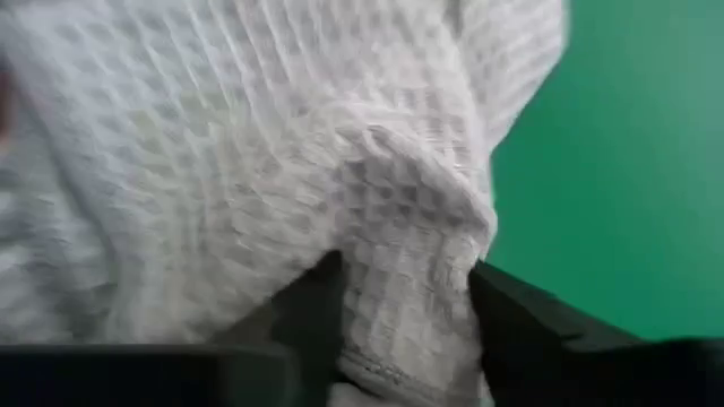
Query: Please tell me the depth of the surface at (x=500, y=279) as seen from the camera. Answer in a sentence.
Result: It's 8.5 cm away.
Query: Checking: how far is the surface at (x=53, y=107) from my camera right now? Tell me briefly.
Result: Approximately 9.0 cm.
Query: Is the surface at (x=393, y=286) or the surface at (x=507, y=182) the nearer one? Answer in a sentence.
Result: The surface at (x=393, y=286) is closest.
